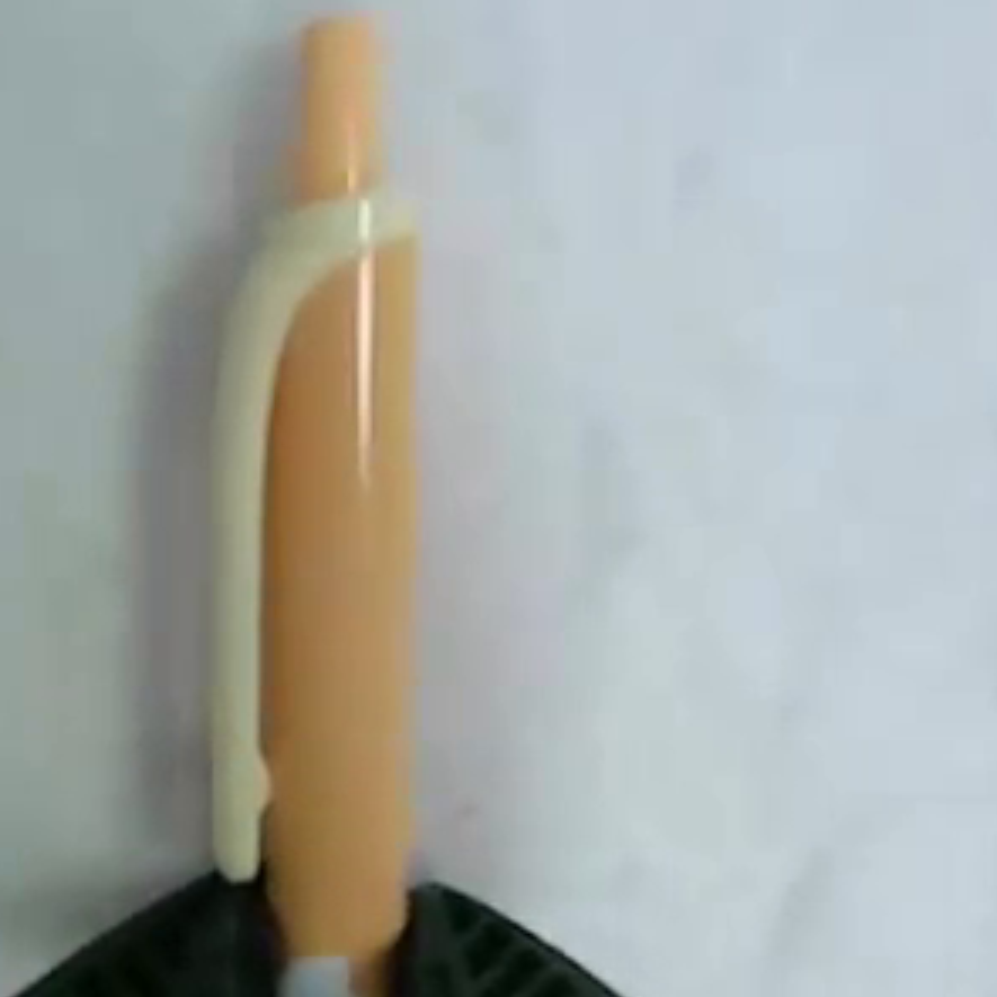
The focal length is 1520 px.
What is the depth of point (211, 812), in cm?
12.1
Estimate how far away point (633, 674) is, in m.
0.121
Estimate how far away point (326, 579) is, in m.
0.116
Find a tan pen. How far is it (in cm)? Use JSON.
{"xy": [322, 474], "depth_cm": 11.5}
